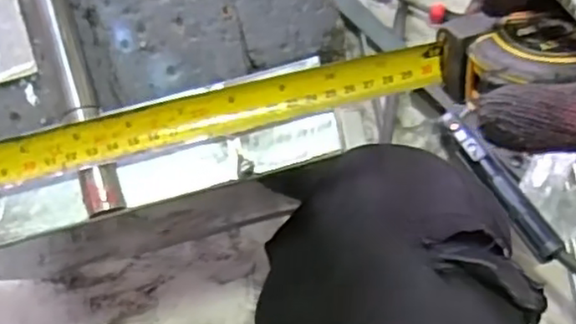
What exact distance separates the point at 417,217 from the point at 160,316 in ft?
1.197

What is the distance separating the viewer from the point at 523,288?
0.455 metres

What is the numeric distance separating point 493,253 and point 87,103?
0.291 metres

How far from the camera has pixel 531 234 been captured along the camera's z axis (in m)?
0.665

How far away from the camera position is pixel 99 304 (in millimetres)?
703

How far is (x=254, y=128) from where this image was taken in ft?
1.092

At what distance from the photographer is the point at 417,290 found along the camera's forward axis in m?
0.424

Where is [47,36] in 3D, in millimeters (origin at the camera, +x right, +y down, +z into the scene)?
(-121, -61, 342)

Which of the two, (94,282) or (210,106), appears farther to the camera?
(94,282)

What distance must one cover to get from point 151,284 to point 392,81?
46.1 cm

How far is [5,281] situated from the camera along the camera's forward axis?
69.7 cm

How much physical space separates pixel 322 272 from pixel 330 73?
171mm

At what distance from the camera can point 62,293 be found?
2.314 feet

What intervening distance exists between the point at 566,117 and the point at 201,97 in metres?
0.165

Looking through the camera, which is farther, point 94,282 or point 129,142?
point 94,282

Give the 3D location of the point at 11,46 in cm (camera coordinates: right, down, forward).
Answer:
(-14.2, -5.7, 34.8)

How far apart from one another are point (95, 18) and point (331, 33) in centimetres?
12.5

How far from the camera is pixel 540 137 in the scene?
272mm

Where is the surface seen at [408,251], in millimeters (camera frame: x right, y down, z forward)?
(82, 62, 443)

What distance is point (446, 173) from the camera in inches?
20.02
